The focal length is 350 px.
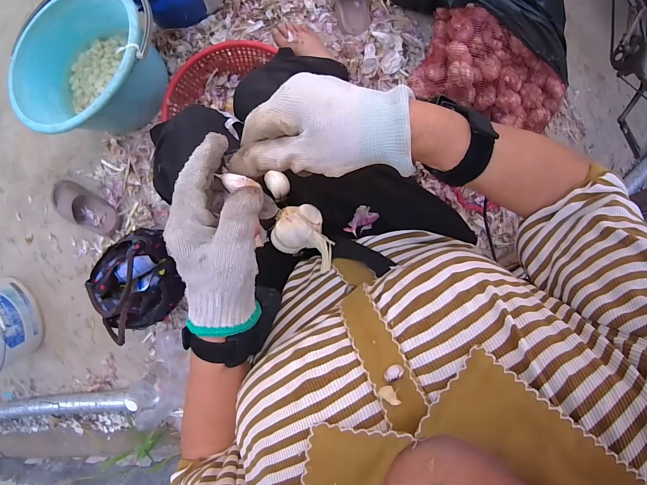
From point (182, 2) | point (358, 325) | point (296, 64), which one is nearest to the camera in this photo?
point (358, 325)

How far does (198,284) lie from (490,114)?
0.749 meters

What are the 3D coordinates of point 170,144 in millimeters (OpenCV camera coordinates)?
(-179, -119, 373)

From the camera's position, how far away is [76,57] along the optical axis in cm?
58.8

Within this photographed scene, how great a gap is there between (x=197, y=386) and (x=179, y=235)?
145mm

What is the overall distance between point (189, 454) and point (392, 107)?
1.150ft

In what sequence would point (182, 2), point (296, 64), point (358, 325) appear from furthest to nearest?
point (182, 2) > point (296, 64) > point (358, 325)

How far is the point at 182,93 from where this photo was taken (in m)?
0.683

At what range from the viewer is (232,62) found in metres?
0.683

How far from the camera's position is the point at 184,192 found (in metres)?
0.224

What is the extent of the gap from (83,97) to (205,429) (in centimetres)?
79.4

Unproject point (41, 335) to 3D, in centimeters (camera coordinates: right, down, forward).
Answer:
(-83.4, 30.8, 76.9)

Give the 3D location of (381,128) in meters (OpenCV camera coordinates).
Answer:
(0.038, -0.069, 0.204)

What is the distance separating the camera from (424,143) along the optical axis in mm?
216

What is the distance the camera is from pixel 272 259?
384 millimetres

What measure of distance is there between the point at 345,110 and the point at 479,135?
0.094 m

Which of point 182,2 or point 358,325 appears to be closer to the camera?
point 358,325

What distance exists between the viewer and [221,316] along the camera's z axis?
26.0cm

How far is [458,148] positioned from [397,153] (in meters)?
0.047

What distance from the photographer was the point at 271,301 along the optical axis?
33.8 cm

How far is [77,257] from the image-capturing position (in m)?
0.762

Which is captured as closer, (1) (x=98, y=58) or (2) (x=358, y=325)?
(2) (x=358, y=325)
